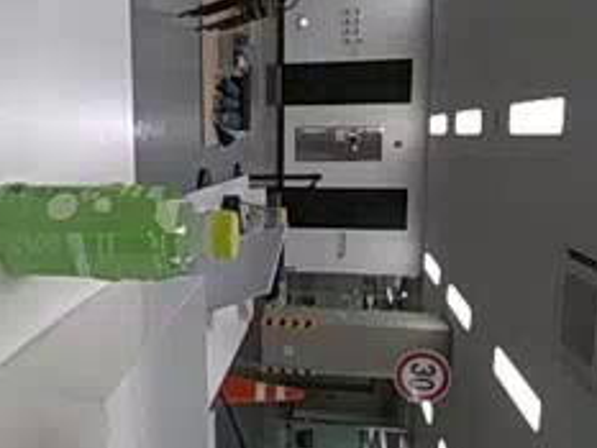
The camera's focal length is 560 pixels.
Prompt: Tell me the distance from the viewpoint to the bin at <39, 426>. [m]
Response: It's roughly 0.308 metres from the lens.

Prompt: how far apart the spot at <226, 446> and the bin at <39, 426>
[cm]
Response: Roughly 881.7 centimetres.

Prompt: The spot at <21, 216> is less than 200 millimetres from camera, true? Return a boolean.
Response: False

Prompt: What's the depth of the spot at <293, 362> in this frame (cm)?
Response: Close to 885.9 centimetres.

